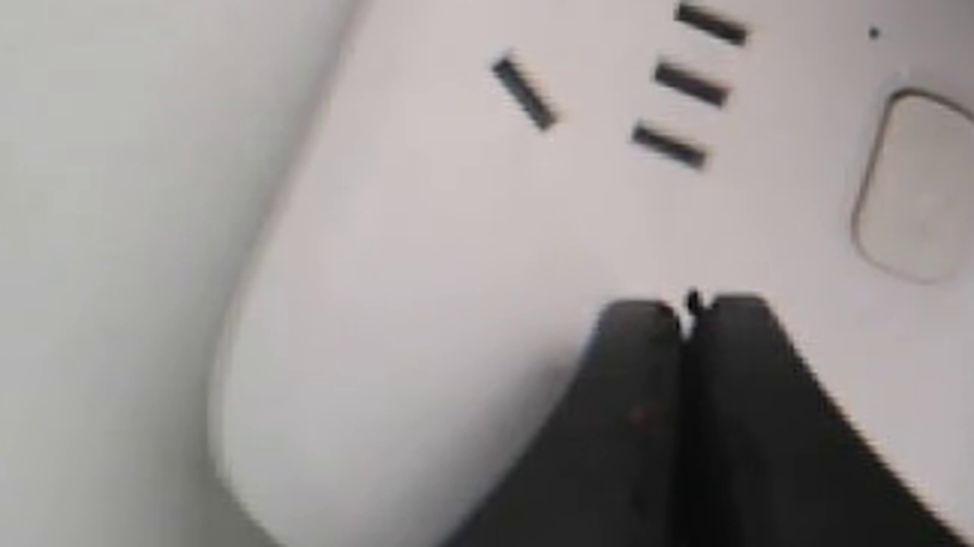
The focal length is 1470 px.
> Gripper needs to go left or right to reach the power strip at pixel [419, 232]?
Left.
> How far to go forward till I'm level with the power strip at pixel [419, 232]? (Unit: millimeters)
18 millimeters.
